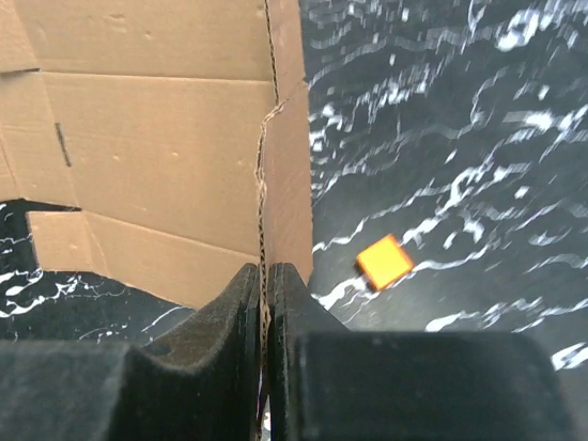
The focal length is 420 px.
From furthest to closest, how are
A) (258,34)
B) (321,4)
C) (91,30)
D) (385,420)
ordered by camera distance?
(321,4)
(91,30)
(258,34)
(385,420)

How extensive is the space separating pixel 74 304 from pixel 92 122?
18.4 cm

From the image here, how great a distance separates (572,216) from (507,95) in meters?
0.111

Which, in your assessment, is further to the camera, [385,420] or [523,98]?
[523,98]

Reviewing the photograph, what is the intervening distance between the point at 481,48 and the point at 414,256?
195 mm

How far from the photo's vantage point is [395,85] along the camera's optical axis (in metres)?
0.363

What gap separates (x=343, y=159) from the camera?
1.147ft

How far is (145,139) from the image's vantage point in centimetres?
21.3

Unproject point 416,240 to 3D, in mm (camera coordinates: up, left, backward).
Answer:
(-16, -94, -325)

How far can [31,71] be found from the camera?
0.224 m

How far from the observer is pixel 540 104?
0.344 m

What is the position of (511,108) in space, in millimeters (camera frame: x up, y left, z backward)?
(92, -179, -346)

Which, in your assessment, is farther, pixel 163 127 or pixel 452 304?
pixel 452 304

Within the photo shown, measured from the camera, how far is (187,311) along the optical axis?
1.077 ft

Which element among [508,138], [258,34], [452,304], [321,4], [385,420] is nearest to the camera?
[385,420]

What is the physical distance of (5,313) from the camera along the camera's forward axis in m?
0.346

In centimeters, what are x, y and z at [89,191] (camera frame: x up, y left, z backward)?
(1.8, 12.6, -25.5)

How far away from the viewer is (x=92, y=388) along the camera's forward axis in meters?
0.030

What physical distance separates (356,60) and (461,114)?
103 millimetres

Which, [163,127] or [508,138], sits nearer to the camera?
[163,127]

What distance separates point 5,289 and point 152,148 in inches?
9.49

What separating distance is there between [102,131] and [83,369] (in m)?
0.222

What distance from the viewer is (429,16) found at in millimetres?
379
